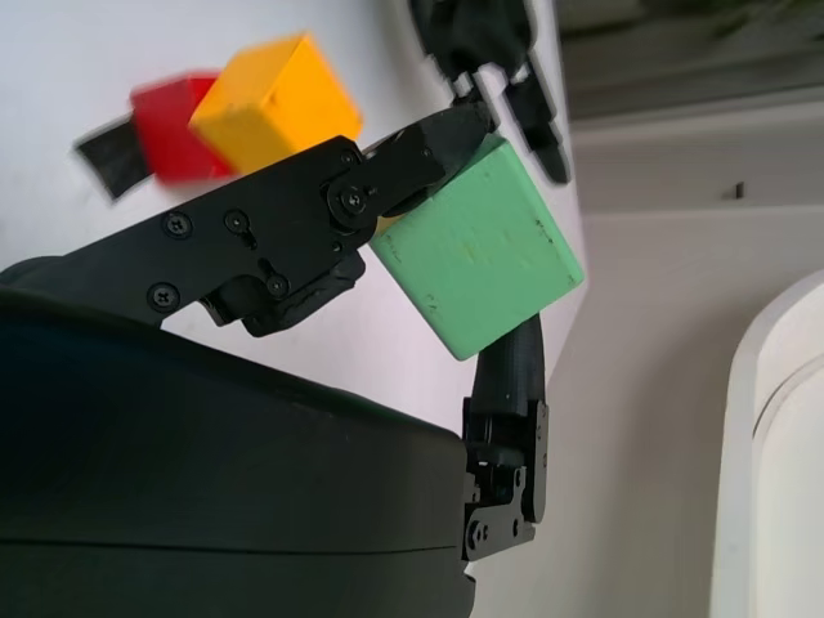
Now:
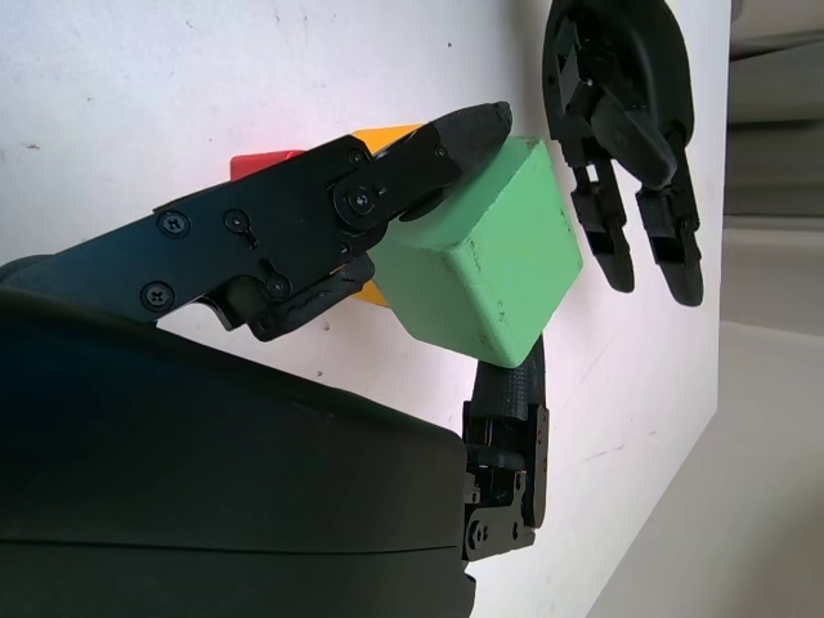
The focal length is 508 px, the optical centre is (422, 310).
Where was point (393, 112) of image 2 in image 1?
[261, 36]
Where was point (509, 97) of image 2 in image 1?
[360, 12]
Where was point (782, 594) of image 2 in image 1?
[658, 411]
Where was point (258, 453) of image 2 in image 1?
on the gripper
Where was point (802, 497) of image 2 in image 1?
[665, 335]
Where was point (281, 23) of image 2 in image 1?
out of view
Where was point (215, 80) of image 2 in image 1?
[95, 19]
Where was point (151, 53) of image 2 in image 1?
out of view
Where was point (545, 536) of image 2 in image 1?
hidden
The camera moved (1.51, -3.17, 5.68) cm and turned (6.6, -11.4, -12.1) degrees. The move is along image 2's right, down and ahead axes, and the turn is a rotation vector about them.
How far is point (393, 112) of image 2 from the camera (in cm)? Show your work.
Same point in image 1: (261, 36)
Lens distortion: small
With the camera's turn undone = (261, 36) rotated by (-6.6, 11.4, 12.1) degrees = (421, 99)
Shift in x = 421 - 393 = 28 px
Pixels from centre = 421 - 422 = -1 px
Depth = (focal length * move right - pixels from centre * move ahead) / shift = (508 * 1.51 - (-1) * 5.68) / 28 = (767.08 - (-5.68)) / 28 = 772.76 / 28 = 27.6 cm
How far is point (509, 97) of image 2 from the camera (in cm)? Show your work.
Same point in image 1: (360, 12)
Lens distortion: small
With the camera's turn undone = (360, 12) rotated by (-6.6, 11.4, 12.1) degrees = (516, 88)
Shift in y = 88 - 97 = -9 px, too small to triangulate
Depth by eye ~ 34.6 cm
